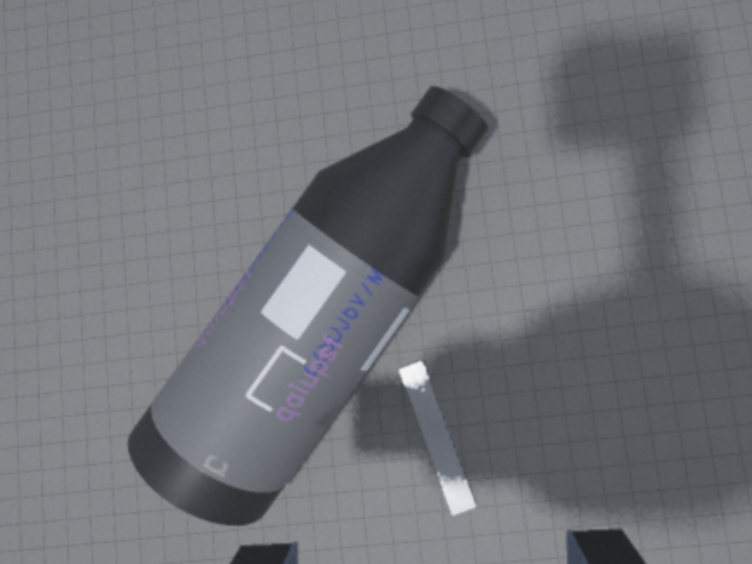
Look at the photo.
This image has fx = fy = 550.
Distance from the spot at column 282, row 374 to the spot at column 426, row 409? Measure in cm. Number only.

8

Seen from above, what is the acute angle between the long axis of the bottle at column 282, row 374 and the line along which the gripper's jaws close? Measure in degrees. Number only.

52

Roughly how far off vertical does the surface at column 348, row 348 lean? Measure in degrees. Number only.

40

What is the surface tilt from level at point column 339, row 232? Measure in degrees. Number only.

3

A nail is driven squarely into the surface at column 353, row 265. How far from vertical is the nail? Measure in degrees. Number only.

17

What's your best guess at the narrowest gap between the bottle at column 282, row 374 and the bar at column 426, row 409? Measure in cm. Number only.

2

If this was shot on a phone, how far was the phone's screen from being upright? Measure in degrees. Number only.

79

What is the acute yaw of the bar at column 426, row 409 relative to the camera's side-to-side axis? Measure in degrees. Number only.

70

